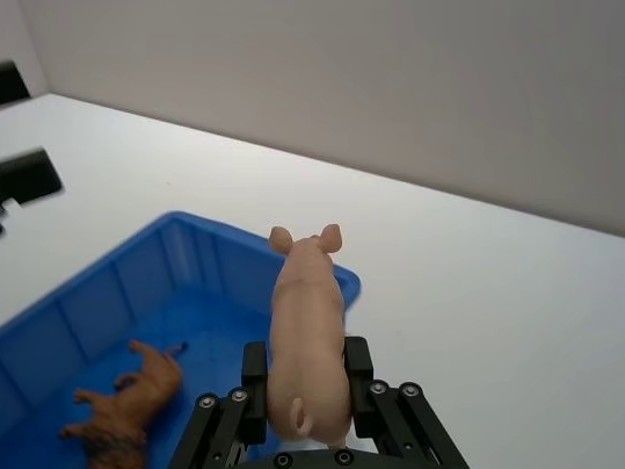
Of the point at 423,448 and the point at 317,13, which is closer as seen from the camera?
the point at 423,448

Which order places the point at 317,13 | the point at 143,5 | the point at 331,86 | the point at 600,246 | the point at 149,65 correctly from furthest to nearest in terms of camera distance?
the point at 149,65 → the point at 143,5 → the point at 331,86 → the point at 317,13 → the point at 600,246

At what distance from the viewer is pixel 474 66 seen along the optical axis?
0.443m

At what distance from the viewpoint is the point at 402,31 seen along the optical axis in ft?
1.517

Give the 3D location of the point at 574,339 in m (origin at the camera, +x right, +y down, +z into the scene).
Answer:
(0.196, 0.079, 0.347)

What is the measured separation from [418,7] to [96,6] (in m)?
0.503

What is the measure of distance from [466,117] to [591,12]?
13.3 centimetres

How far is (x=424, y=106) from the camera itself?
0.490 metres

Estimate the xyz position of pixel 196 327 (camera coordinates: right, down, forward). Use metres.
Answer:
(-0.093, 0.075, 0.360)

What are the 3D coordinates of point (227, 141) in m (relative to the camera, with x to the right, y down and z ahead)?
(-0.121, -0.134, 0.650)

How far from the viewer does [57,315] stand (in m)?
0.298

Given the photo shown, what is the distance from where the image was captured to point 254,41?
56.1cm

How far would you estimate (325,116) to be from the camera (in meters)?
0.565

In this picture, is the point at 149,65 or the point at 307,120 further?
the point at 149,65

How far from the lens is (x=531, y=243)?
44.2 cm

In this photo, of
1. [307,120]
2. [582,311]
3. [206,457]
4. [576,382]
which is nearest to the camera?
[206,457]

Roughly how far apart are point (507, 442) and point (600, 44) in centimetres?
32.1

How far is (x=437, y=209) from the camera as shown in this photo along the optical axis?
49.4cm

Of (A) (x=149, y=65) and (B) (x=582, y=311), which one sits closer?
(B) (x=582, y=311)

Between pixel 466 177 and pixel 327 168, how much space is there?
0.166 meters

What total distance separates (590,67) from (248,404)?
0.406 metres

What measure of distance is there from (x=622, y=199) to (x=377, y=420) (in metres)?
0.402

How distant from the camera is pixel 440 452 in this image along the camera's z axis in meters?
0.127
